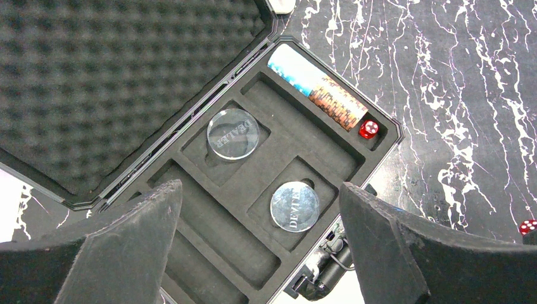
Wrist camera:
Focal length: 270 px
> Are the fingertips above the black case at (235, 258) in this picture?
yes
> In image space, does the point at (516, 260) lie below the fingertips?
yes
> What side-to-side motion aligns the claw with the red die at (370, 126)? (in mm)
right by 138
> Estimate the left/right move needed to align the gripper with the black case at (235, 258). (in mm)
left by 29
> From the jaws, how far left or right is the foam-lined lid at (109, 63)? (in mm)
left by 158
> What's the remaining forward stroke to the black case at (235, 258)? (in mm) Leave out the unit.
27
